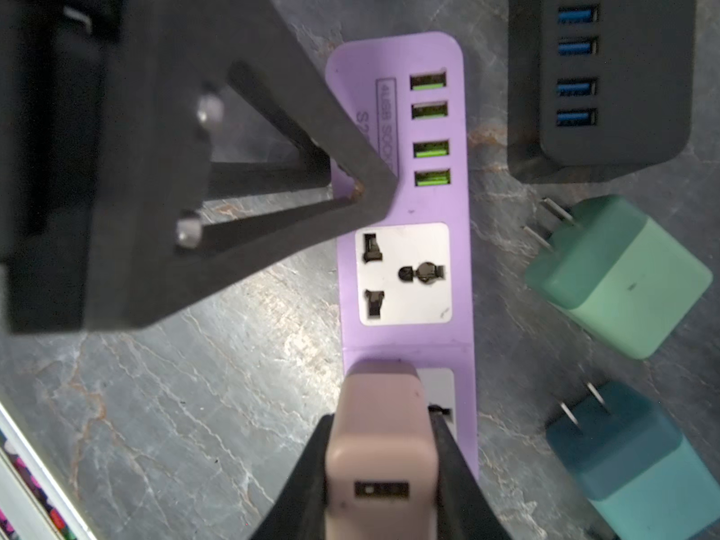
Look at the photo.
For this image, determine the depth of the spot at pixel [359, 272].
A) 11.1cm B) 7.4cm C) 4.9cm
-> A
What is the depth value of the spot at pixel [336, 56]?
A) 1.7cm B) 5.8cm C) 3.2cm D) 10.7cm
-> D
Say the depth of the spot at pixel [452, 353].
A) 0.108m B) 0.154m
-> A
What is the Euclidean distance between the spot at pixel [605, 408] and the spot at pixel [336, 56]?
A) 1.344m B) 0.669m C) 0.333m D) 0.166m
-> D
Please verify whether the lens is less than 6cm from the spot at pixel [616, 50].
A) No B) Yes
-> A
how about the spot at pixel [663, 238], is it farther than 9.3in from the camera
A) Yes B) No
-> B
